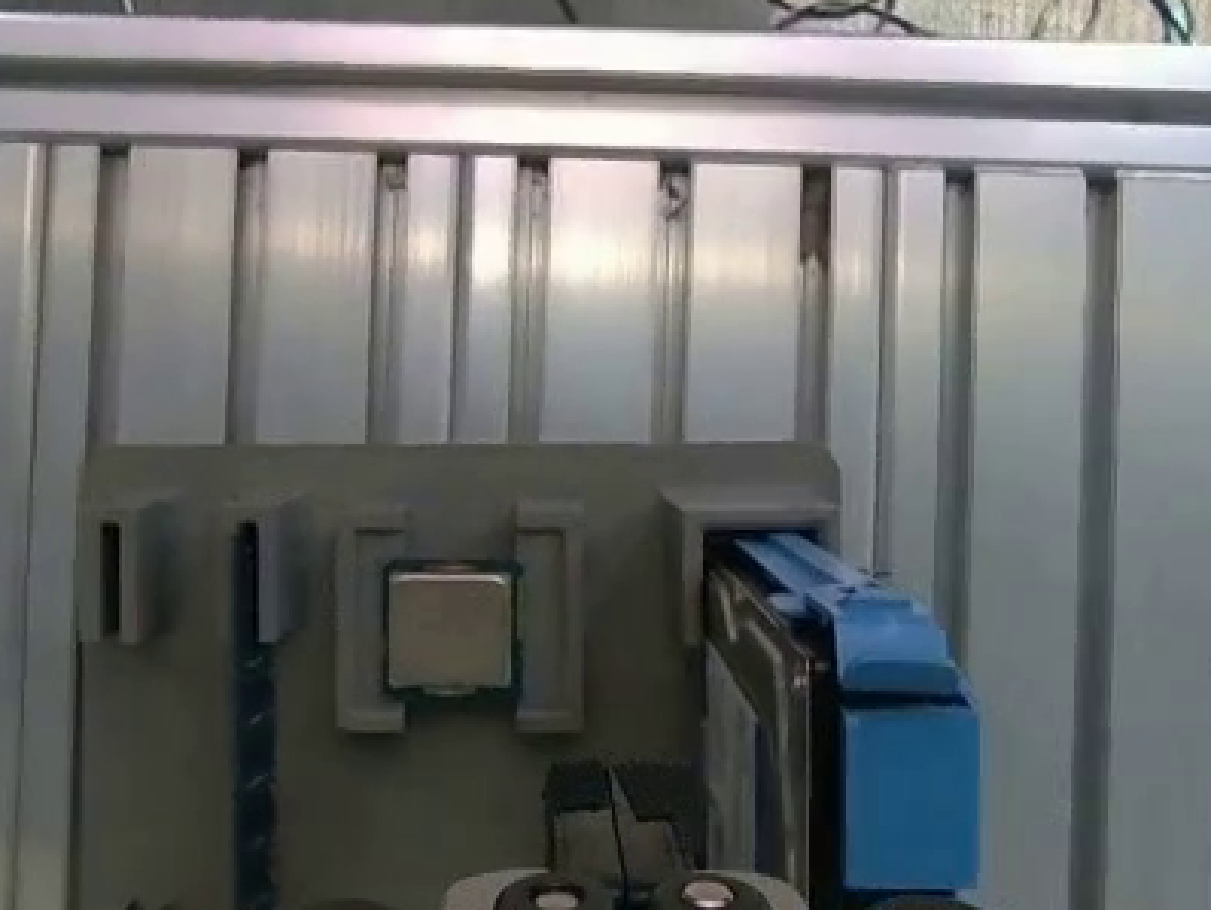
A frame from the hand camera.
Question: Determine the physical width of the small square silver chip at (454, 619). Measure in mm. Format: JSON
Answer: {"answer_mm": 33}

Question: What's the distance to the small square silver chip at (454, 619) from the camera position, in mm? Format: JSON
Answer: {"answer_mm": 316}

